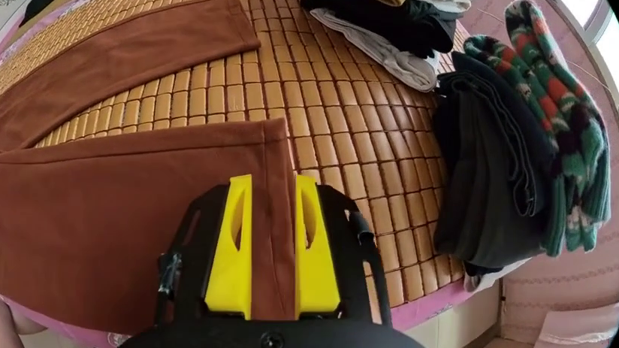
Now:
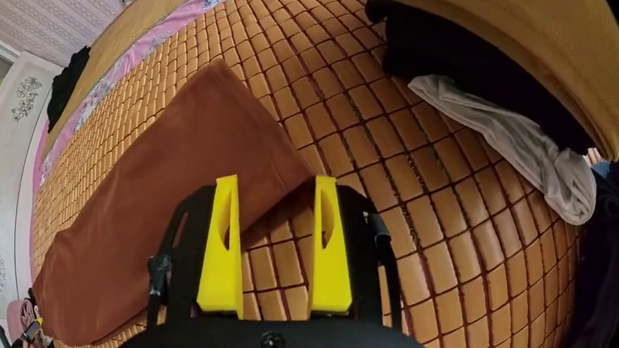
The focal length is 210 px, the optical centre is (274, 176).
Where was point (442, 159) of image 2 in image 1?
[315, 37]
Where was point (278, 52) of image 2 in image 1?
out of view
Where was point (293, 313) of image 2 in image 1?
[210, 79]
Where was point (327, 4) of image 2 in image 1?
out of view
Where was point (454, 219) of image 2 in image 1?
[315, 56]
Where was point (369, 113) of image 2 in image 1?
[284, 16]
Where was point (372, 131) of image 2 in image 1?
[282, 21]
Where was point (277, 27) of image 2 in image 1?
out of view
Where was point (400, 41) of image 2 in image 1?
out of view
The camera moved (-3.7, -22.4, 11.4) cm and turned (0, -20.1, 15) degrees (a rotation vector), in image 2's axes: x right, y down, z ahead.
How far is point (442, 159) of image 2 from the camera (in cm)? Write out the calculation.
Same point in image 1: (315, 37)
Lens distortion: too large to triangulate
Depth ≈ 14.0 cm
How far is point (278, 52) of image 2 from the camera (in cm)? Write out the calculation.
Same point in image 1: out of view, so can't triangulate
Depth ≈ 23.7 cm
